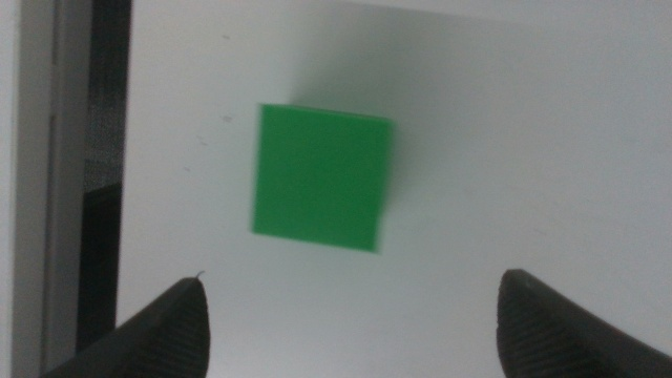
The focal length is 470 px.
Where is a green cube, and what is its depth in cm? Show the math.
Position in the image: (322, 175)
Edge pixels: (311, 242), (328, 110)
Apparent span = √((328 - 311)² + (242 - 110)²) = 133 px
Physical span ≈ 5.2 cm
Depth = focal length × physical span / apparent span = 470 × 5.2 / 133 = 18.4 cm
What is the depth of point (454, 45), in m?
0.218
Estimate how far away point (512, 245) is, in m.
0.231
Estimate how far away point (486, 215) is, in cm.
22.9
